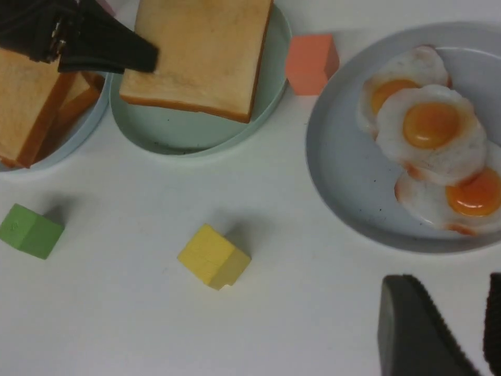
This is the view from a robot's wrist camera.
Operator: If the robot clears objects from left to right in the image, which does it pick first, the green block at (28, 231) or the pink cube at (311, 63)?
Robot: The green block.
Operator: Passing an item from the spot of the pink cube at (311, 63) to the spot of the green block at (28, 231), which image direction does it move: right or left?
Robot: Left.
